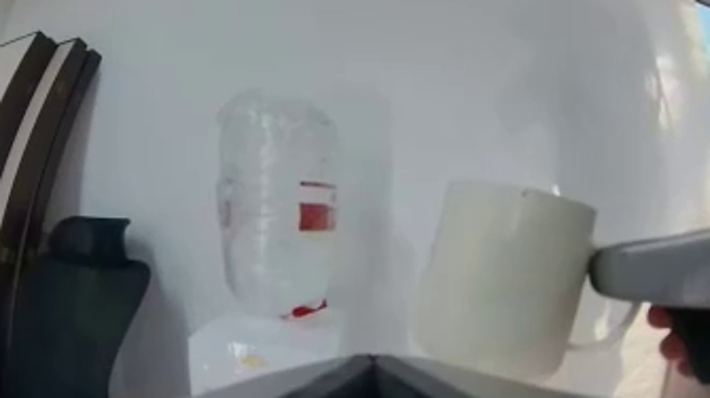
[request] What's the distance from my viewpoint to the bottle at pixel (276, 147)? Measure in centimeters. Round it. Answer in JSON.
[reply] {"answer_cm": 60}
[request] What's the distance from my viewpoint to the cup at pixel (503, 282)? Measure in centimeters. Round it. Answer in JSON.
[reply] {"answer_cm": 12}
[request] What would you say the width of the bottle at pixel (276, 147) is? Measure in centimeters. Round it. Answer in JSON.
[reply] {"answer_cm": 24}
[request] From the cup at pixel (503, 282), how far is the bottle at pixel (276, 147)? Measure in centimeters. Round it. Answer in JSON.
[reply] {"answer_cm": 54}
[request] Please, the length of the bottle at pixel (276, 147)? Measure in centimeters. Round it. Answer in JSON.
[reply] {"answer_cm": 43}
